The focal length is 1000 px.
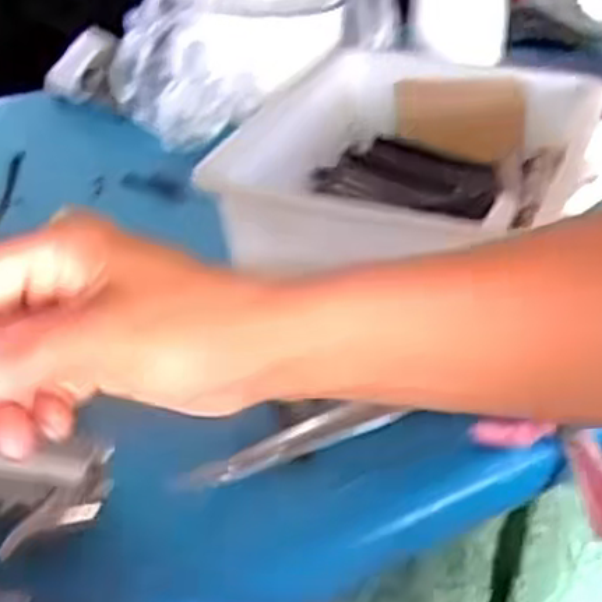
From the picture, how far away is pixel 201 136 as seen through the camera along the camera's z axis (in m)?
0.788

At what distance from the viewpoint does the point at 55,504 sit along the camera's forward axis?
15.91 inches

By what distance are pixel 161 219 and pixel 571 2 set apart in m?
0.368

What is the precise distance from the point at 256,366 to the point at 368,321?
0.131ft

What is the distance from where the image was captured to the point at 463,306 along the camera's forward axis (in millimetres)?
334

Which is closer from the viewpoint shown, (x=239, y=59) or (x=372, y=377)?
(x=372, y=377)

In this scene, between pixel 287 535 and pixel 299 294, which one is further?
pixel 287 535

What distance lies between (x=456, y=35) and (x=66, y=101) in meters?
0.378

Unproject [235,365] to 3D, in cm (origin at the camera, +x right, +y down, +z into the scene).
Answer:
(-2.1, 2.1, 31.9)

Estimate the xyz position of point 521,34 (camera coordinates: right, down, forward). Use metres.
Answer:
(0.220, -0.266, 1.001)

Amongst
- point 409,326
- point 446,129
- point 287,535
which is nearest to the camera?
point 409,326

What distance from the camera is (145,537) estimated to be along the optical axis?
427 millimetres

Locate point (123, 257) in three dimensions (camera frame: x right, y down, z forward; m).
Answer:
(-0.057, -0.014, 0.319)

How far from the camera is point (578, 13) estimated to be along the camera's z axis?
79.4 cm

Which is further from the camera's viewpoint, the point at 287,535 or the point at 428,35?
the point at 428,35

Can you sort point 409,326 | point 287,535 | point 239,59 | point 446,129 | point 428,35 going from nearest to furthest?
point 409,326, point 287,535, point 446,129, point 239,59, point 428,35

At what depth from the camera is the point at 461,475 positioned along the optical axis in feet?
1.538

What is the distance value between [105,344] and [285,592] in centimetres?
18.5

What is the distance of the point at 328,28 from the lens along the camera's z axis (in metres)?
0.834

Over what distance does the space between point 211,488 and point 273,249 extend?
0.162 m

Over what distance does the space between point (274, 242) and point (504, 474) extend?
0.179m

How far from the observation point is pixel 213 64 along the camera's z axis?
827mm

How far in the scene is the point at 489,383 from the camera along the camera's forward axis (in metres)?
0.348
